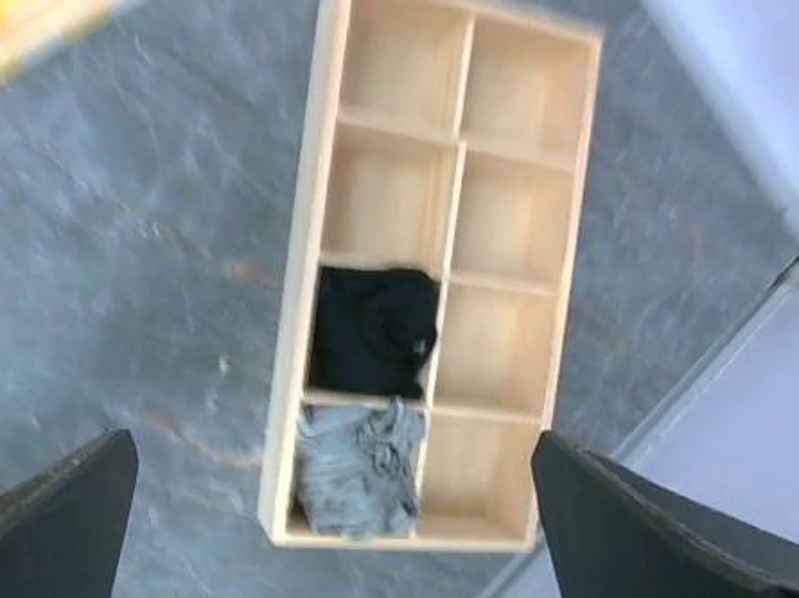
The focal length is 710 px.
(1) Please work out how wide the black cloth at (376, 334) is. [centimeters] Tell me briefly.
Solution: For the black cloth at (376, 334), the width is 6.7cm.
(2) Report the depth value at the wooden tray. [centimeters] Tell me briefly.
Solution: The camera is separated from the wooden tray by 40.3cm.
